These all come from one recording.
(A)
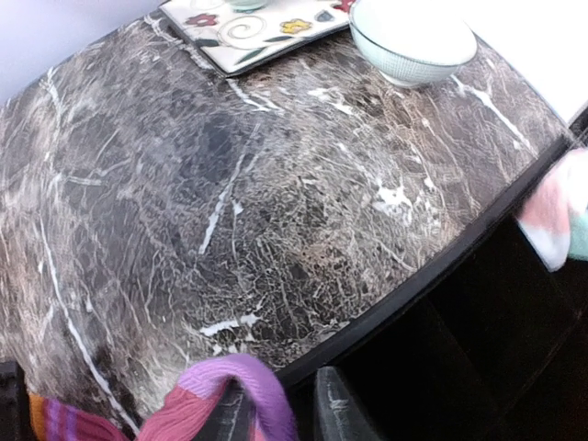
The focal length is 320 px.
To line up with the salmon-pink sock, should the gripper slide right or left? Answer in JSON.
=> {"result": "right"}
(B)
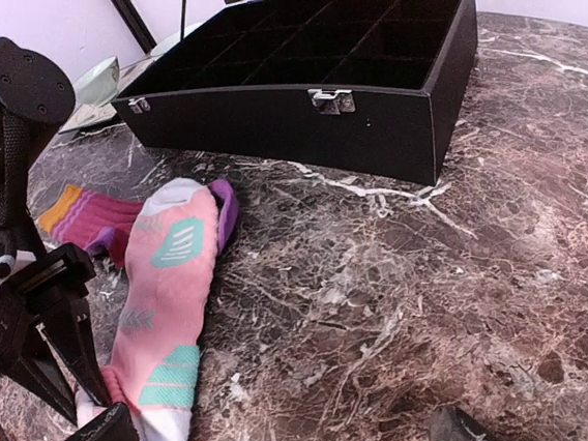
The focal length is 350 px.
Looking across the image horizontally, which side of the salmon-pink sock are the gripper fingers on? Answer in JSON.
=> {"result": "right"}
